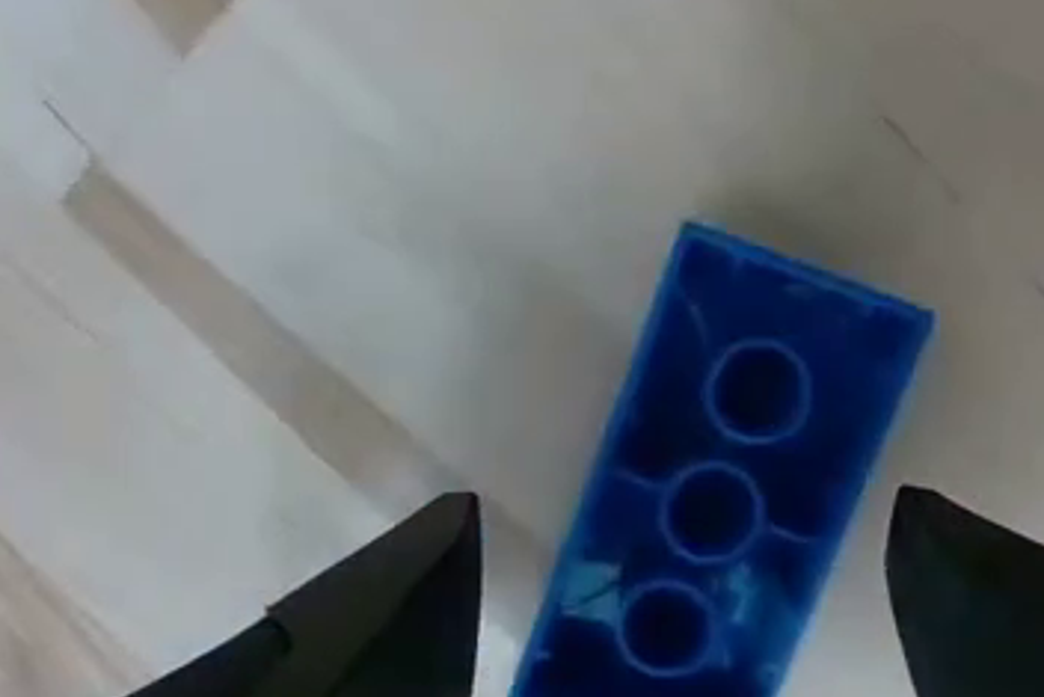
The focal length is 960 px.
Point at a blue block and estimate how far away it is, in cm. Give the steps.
Pixel: (778, 351)
Endpoints: (596, 461), (834, 551)
Apparent size = sqrt((834 - 596)**2 + (551 - 461)**2) = 254 px
Physical size ~ 3.2 cm
Distance = focal length * physical size / apparent size = 960 * 3.2 / 254 = 12.1 cm
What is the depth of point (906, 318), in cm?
11.6
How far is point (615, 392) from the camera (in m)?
0.140
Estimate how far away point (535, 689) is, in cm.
12.3
